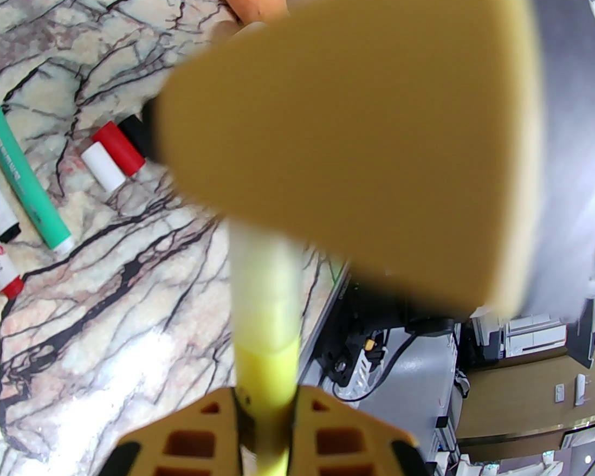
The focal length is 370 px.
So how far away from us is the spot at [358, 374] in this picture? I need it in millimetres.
~407 millimetres
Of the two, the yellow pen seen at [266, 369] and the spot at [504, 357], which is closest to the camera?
the yellow pen seen at [266, 369]
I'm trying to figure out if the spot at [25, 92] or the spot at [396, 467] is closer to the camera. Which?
the spot at [396, 467]
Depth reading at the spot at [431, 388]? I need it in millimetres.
~645 millimetres
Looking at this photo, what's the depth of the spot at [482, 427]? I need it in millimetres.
~2462 millimetres
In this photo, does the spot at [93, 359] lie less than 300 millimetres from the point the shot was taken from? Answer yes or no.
yes
